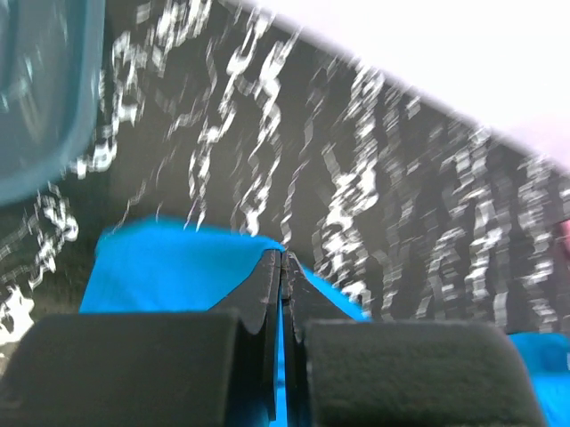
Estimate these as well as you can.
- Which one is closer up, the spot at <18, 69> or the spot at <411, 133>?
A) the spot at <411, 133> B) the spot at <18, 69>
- B
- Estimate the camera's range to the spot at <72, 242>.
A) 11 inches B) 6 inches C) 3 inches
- A
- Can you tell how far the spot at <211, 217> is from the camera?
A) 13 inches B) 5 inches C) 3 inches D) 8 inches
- A
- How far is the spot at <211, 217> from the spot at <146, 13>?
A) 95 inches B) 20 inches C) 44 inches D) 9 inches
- D
